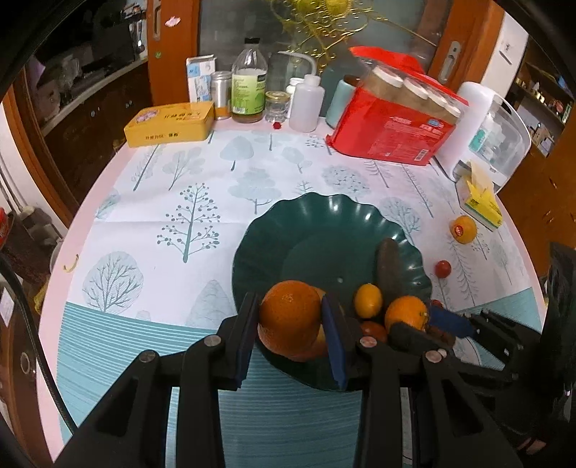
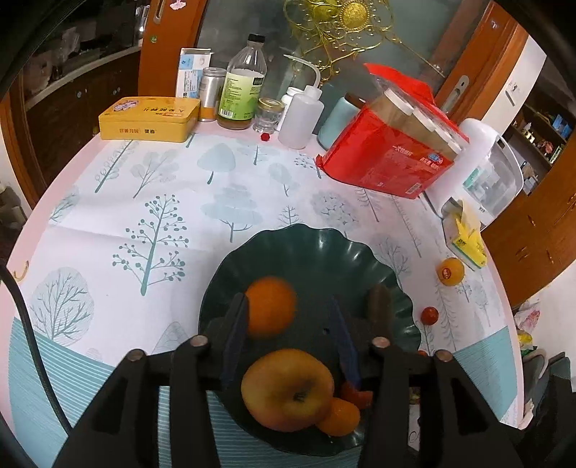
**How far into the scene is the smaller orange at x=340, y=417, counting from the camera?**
~129 mm.

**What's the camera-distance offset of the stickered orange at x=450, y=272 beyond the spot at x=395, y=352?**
~246 mm.

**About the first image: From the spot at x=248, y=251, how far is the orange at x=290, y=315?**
~139 mm.

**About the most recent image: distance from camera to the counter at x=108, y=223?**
~196 mm.

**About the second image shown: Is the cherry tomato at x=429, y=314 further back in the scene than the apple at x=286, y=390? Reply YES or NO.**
YES.

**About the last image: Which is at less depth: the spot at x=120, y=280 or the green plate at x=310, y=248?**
The spot at x=120, y=280.

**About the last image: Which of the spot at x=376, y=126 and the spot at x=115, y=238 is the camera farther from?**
The spot at x=376, y=126.

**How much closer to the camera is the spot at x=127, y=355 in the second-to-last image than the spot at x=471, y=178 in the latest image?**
208 mm.

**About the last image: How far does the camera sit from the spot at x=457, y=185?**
~401 mm.

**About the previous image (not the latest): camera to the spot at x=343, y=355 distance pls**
~69 mm.

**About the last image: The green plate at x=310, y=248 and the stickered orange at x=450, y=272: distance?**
~276 mm.

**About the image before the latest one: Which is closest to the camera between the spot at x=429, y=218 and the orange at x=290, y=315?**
The orange at x=290, y=315.

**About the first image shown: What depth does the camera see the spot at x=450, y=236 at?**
~339 mm.

